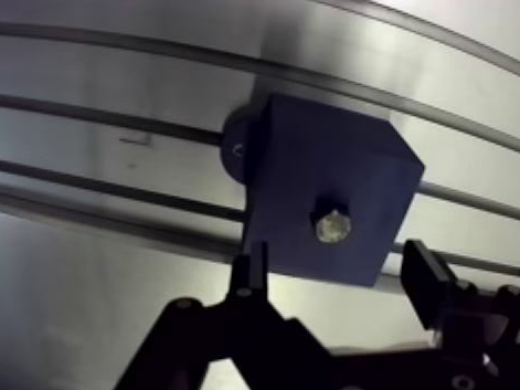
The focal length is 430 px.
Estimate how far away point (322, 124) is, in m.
0.205
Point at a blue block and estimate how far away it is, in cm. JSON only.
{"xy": [327, 188], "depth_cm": 19.3}
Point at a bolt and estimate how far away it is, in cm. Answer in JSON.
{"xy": [332, 224], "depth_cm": 19.3}
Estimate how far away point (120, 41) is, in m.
0.231
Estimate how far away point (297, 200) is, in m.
0.196
